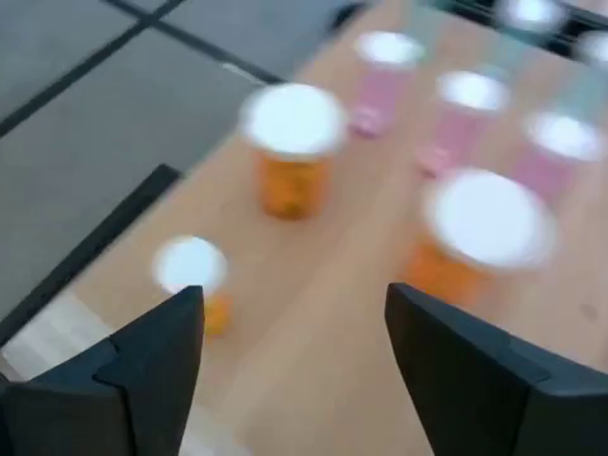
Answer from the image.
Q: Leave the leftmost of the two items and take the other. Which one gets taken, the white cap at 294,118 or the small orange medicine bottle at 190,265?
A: the white cap
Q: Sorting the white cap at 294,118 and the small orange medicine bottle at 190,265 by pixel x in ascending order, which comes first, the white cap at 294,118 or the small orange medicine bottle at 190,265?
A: the small orange medicine bottle
